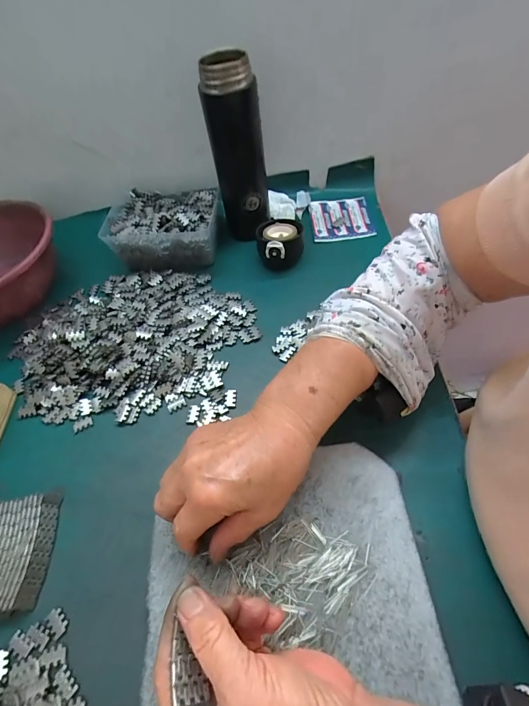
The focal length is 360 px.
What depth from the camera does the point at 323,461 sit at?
1.051 feet

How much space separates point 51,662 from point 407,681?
0.253 metres

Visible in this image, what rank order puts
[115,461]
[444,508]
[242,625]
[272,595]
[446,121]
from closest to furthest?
1. [242,625]
2. [272,595]
3. [444,508]
4. [115,461]
5. [446,121]

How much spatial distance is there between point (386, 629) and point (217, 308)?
347mm

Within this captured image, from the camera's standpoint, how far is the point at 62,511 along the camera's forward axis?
32.8 centimetres

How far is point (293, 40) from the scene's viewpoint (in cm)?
27.7

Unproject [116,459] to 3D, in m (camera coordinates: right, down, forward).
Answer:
(-0.146, 0.106, 0.351)

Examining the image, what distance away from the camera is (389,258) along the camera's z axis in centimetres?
29.4

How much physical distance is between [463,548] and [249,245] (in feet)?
1.401

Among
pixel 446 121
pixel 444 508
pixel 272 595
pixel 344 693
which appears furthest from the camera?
pixel 446 121

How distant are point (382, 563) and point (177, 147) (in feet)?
1.770

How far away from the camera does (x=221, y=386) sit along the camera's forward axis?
0.384 m

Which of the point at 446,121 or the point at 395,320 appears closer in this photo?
the point at 395,320

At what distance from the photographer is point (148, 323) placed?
17.29 inches

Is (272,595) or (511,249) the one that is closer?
(511,249)

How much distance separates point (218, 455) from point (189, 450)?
0.025m

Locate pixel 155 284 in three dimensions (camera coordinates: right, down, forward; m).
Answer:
(-0.147, -0.093, 0.482)

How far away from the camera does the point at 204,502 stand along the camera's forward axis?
0.760 feet

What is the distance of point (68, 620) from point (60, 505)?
0.092 meters

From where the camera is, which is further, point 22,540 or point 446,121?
point 446,121

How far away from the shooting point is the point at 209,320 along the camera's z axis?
43.4 cm

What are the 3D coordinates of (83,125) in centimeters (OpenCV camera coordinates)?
(-25.5, -31.9, 49.9)

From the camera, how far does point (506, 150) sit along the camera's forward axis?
482 millimetres
